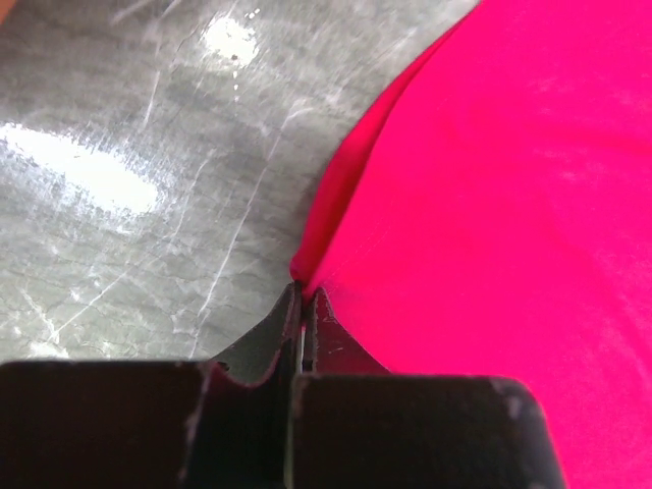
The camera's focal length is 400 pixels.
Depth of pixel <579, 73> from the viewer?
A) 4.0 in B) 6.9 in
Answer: B
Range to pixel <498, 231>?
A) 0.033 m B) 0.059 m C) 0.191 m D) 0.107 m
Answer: C
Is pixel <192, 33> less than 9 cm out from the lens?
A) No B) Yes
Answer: A
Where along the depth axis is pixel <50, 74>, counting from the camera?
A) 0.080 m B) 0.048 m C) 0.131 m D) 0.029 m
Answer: C
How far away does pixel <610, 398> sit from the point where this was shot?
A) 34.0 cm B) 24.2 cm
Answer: B
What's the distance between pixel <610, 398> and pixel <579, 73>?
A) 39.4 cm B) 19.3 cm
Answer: B
